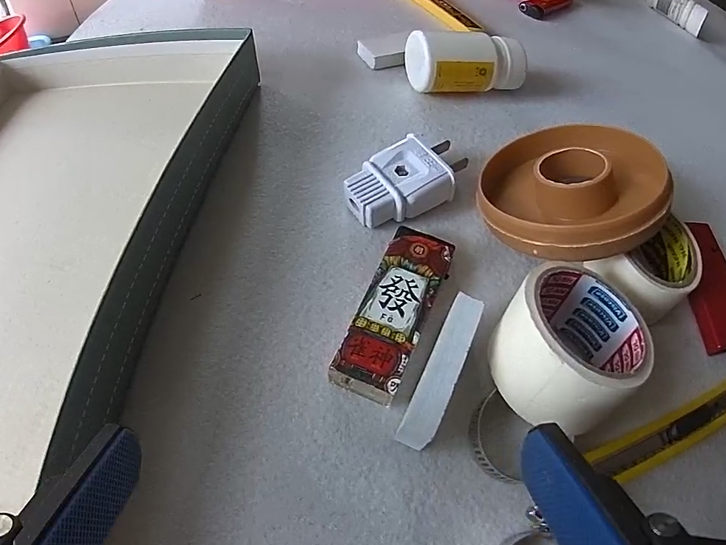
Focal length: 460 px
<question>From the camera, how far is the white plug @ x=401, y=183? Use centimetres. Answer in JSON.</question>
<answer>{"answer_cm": 17.8}</answer>
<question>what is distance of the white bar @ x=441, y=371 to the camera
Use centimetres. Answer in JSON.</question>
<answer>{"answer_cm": 13.4}</answer>
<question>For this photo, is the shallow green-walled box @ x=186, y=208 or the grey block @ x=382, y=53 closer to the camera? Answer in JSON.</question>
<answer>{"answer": "shallow green-walled box"}</answer>
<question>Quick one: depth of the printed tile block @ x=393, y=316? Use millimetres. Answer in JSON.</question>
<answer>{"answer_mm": 156}</answer>
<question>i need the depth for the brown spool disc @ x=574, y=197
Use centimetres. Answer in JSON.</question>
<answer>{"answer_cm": 14.9}</answer>
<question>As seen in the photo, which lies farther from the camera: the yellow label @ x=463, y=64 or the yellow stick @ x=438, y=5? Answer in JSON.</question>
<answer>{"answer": "yellow stick"}</answer>
